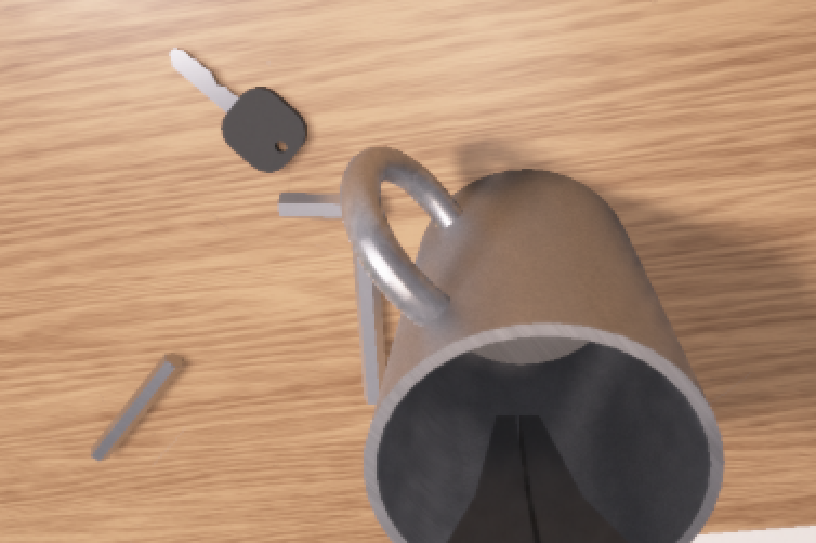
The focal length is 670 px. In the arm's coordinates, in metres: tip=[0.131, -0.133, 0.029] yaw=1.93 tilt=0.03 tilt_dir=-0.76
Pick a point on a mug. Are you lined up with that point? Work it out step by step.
Mug: at (585, 392)
Spot straight below the gripper: (509, 262)
Offset right in the image: about 0.027 m
Offset up in the image: about -0.037 m
Image right, in the arm's axes = (cos(yaw), sin(yaw)) = (cos(1.93), sin(1.93)) = (-0.352, 0.936)
Image up, in the arm's axes = (-sin(yaw), cos(yaw)) = (-0.936, -0.352)
Move = offset right * image right + offset up * image up = 0.027 * (-0.352, 0.936) + (-0.037) * (-0.936, -0.352) = (0.025, 0.038) m
Goal = tip + move = (0.131, -0.133) + (0.025, 0.038) = (0.156, -0.095) m
Length of the move = sqrt(0.025^2 + 0.038^2) = 0.045 m
Lined up (within 0.02 m)? 0.045 >= 0.02, so no
